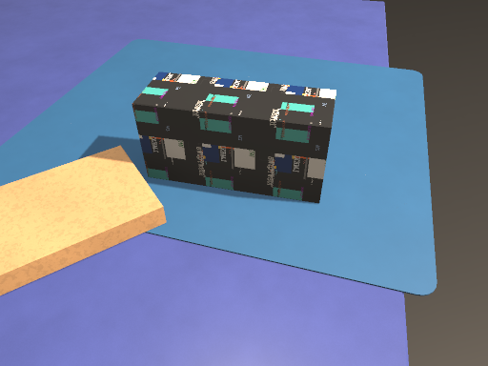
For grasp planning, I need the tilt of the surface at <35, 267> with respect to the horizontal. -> 90 deg
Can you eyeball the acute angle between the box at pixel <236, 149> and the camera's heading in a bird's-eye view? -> 76 deg
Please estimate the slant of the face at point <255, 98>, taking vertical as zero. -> 90 deg
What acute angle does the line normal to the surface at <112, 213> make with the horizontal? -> 90 deg
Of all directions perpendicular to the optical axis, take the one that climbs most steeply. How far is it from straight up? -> 42 deg
